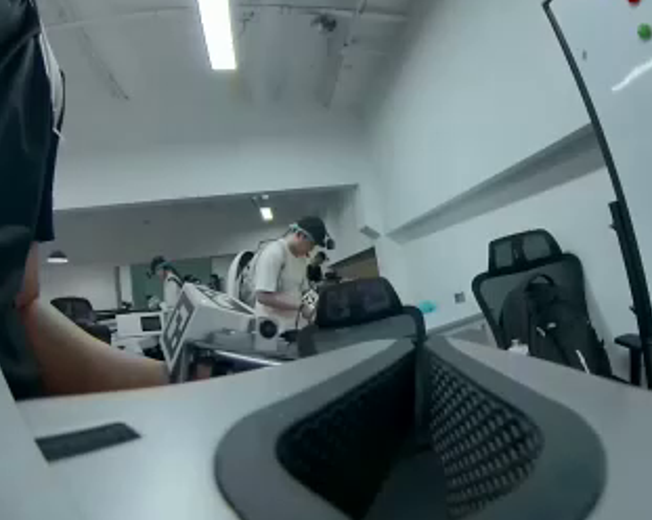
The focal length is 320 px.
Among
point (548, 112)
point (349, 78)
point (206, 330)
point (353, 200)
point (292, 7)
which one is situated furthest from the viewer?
point (353, 200)

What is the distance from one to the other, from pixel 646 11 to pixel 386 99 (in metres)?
2.685

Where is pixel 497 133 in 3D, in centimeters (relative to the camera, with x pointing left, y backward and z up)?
(-86.3, -136.6, 64.1)

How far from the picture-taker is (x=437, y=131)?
1.974 metres

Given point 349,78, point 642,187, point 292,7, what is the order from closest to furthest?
1. point 642,187
2. point 292,7
3. point 349,78

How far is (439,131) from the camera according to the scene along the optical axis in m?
1.954

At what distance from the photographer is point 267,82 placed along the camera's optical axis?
3.051 meters

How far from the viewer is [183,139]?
10.994 feet

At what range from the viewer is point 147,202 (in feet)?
10.989

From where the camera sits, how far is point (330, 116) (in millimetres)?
3498

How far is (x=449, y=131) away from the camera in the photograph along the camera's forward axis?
5.979 ft

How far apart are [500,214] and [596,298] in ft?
2.510

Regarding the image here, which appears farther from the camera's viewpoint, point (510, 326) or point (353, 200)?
point (353, 200)

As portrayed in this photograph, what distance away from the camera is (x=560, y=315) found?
97.6cm

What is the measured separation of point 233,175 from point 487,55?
110.91 inches

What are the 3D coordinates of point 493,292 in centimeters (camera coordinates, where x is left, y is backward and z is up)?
(-72.6, -128.9, -17.1)

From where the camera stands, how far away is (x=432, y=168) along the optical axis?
2141 mm

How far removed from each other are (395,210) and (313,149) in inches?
47.27

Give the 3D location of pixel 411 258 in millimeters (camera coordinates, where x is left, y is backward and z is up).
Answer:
(-842, -3115, -5)

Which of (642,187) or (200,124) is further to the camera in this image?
(200,124)

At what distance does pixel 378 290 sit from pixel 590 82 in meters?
1.093

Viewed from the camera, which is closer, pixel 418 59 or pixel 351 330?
pixel 351 330

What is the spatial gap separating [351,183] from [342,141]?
50.6cm
